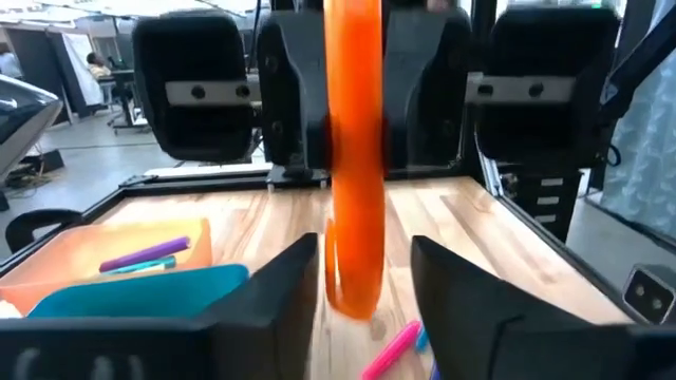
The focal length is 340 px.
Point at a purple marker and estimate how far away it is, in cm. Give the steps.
Pixel: (174, 246)
Edge pixels: (99, 271), (189, 240)
Apparent size = sqrt((189 - 99)^2 + (271 - 240)^2) = 95 px
True size ≈ 12.0 cm
Distance from the camera = focal length * true size / apparent size = 340 * 12.0 / 95 = 42.9 cm
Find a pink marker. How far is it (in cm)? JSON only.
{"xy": [402, 342], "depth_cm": 31.7}
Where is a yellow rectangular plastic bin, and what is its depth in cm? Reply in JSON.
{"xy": [61, 267], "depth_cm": 41.9}
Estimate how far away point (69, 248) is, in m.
0.436
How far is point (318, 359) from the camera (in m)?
0.313
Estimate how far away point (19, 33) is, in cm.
470.7
